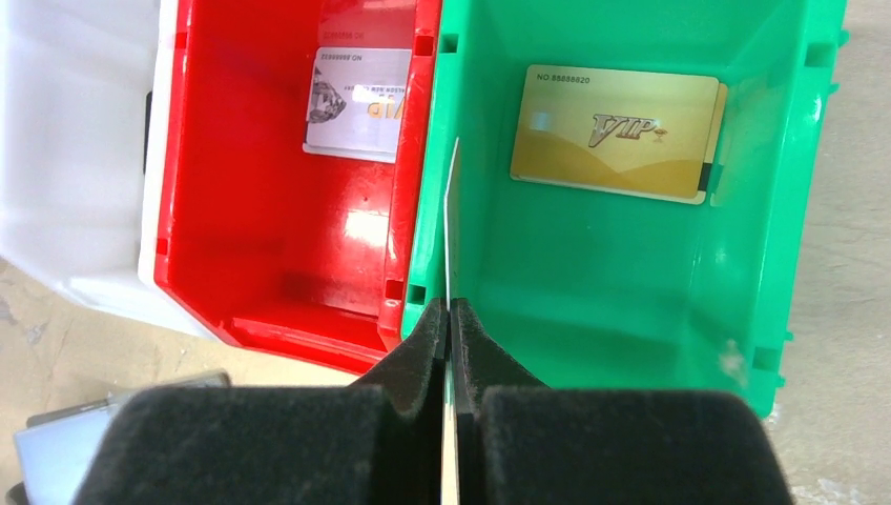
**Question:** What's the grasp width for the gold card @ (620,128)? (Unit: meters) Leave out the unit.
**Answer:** 0.054

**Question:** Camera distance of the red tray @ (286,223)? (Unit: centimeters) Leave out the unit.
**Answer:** 25.9

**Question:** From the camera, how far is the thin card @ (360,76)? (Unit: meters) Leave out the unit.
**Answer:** 0.244

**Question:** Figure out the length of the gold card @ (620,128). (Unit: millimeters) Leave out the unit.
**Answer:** 87

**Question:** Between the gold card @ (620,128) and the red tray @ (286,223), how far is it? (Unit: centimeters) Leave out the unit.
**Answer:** 18.3

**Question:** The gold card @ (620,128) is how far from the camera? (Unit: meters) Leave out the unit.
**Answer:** 0.208

